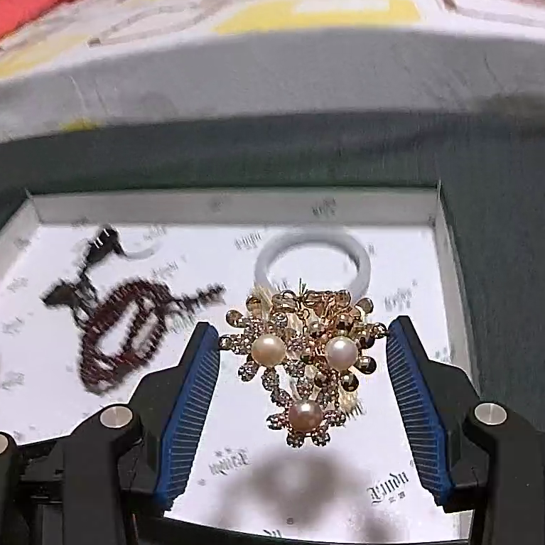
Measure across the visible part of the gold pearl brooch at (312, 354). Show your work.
True span: about 3.6 cm
Edge pixels: (263, 385), (367, 321)
Span in the image = sqrt((367 - 263)^2 + (385 - 321)^2) = 122 px
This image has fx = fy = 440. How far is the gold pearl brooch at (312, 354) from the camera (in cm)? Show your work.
Depth = focal length * true span / span in the image = 440 * 3.6 / 122 = 13.0 cm
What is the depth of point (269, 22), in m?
0.485
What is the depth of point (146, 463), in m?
0.066
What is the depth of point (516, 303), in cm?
23.2
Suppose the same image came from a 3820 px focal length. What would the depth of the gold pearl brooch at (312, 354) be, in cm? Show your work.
Depth = focal length * true span / span in the image = 3820 * 3.6 / 122 = 112.7 cm
